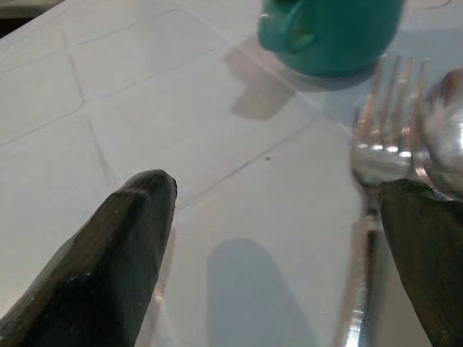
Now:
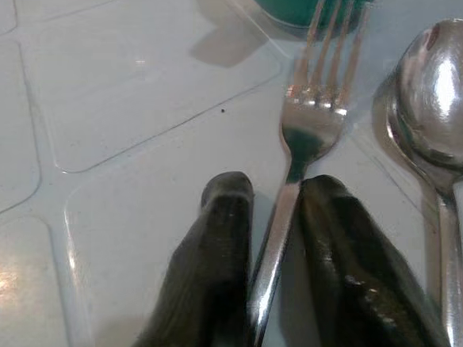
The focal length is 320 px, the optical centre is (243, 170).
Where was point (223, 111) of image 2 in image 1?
[268, 159]
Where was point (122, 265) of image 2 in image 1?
[202, 299]
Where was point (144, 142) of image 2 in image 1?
[204, 191]
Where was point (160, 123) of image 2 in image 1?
[215, 174]
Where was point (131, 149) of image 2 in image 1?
[193, 198]
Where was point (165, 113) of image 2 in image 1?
[217, 165]
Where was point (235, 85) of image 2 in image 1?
[274, 135]
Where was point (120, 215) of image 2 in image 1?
[193, 256]
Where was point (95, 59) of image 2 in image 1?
[151, 124]
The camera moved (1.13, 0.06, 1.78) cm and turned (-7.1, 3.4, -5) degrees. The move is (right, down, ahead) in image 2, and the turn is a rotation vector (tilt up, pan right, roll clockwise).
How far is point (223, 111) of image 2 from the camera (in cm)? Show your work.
Same point in image 1: (268, 159)
Lens distortion: small
With the camera's turn undone = (268, 159) rotated by (7.1, -3.4, 5) degrees = (252, 120)
Disparity in x = 252 - 223 = 29 px
Pixels from centre = 252 - 243 = 9 px
Depth = (focal length × move right - pixels from centre × move ahead) / disparity = (320 × 1.13 - 9 × 1.78) / 29 = (361.6 - 16.02) / 29 = 345.58 / 29 = 11.9 cm
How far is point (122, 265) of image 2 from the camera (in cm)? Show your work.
Same point in image 1: (202, 299)
Lens distortion: small
With the camera's turn undone = (202, 299) rotated by (7.1, -3.4, 5) degrees = (175, 251)
Disparity in x = 175 - 122 = 53 px
Pixels from centre = 175 - 243 = -68 px
Depth = (focal length × move right - pixels from centre × move ahead) / disparity = (320 × 1.13 - (-68) × 1.78) / 53 = (361.6 - (-121.04)) / 53 = 482.64 / 53 = 9.1 cm
